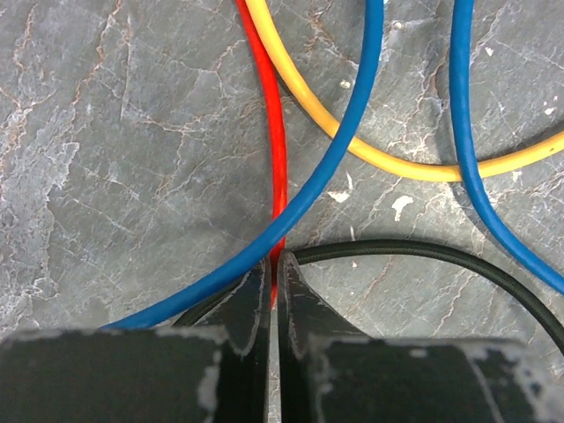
1. From the camera, how far is the surface at [382, 267]? (in millimetres)
160 millimetres.
2. What's the z-distance of the surface at [70, 218] from the camera? (in millimetres)
155 millimetres.
3. Estimate the camera's range to the surface at [391, 209]. (in millimetres)
154 millimetres.
4. depth from camera for the surface at [226, 153]
(in millimetres)
148 millimetres.
5. Measure how far the surface at [382, 267] and the surface at [213, 107] are from each other. (in millimetres)
93 millimetres.
6. the camera and the surface at [344, 30] more than 82 millimetres apart?
Yes.
